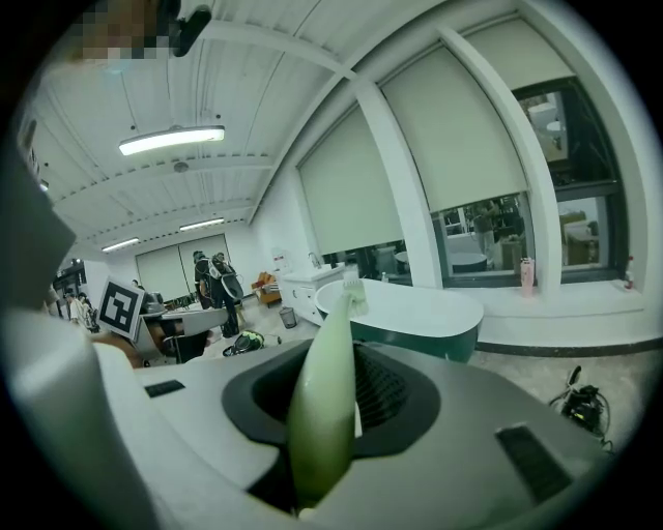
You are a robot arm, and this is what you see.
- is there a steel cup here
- no
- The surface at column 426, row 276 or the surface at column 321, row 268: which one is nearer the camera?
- the surface at column 426, row 276
